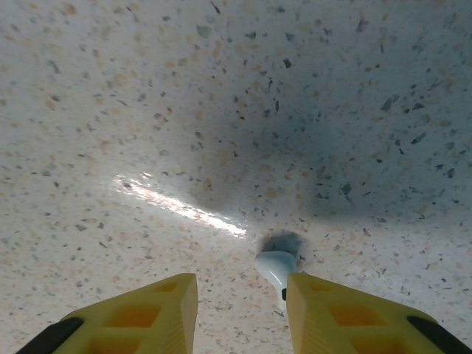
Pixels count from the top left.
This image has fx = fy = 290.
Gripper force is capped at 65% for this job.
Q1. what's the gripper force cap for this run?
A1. The gripper force cap is 65%.

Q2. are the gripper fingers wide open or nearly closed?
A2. They're nearly closed, with just a narrow gap between the tips.

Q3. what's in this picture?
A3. A small white object, which looks like an earbud, lies on a pale speckled terrazzo-like surface by the tips of a yellow gripper, with a bright streak of reflected light nearby.

